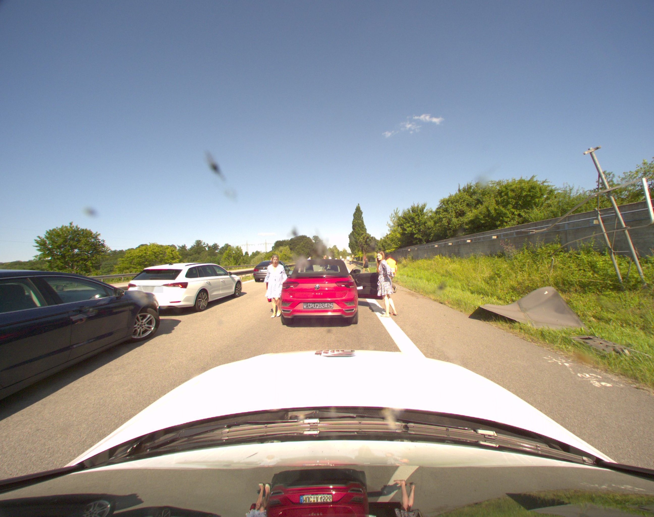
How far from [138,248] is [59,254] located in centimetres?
938

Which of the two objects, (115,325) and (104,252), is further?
(104,252)

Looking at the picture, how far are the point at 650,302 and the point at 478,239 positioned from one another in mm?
9801

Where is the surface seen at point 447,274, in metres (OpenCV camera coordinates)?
(6.90, 1.01, 14.50)

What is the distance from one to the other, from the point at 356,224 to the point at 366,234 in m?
9.42

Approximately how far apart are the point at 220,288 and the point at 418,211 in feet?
79.2

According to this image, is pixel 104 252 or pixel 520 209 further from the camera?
pixel 104 252

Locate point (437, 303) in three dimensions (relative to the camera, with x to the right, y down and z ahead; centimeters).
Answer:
(342, 149, 793)

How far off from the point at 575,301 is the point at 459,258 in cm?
1016

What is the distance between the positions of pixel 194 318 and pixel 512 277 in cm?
1121

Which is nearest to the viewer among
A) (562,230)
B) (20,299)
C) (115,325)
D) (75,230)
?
(20,299)

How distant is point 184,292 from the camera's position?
6693 millimetres

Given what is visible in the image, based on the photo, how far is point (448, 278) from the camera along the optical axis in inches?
538

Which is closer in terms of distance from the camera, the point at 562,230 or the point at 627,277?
the point at 627,277

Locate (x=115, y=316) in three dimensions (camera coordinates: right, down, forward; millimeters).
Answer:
(-3454, 930, 3908)

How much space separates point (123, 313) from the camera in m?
4.14

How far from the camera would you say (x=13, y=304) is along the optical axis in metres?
2.95

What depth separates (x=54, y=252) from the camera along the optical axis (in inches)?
1069

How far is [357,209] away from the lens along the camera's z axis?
6305 cm

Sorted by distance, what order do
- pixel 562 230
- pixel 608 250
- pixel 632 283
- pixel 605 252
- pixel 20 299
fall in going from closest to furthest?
pixel 20 299, pixel 632 283, pixel 608 250, pixel 605 252, pixel 562 230

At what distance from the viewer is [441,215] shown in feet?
63.4

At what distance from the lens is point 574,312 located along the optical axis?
6148 mm

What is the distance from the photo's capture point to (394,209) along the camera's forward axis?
41741mm
